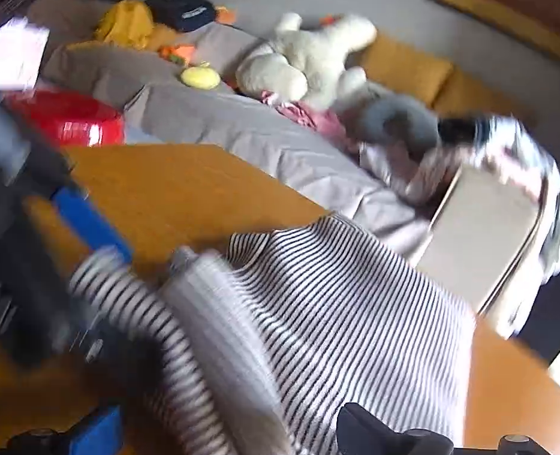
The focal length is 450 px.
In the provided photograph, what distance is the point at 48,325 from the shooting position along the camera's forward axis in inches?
4.44

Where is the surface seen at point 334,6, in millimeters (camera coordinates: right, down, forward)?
(296, -1117, 2041)

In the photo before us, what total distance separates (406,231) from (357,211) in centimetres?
14.6

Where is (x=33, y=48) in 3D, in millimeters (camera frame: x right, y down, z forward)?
(-605, -491, 957)

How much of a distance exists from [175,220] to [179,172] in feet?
0.414

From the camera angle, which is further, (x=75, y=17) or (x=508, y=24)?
(x=75, y=17)

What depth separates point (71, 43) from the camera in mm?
1840

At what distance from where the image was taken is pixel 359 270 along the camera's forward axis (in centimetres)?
33.3

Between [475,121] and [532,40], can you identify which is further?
[532,40]

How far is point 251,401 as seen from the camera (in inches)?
6.35

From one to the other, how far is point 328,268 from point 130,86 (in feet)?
5.019

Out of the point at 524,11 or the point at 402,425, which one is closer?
the point at 402,425

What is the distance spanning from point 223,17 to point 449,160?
65.25 inches

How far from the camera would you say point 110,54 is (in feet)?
5.704

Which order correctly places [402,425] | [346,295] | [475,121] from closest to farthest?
1. [402,425]
2. [346,295]
3. [475,121]

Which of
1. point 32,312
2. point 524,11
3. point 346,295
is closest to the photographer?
point 32,312

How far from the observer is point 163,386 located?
0.161 metres

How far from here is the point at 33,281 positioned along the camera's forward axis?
0.113m

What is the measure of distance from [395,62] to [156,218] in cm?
174.6

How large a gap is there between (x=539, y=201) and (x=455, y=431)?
1.024 m

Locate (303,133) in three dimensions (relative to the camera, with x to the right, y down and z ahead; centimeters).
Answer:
(8.2, -31.3, 146.7)

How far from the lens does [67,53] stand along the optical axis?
1.792 m

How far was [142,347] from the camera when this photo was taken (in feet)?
0.523
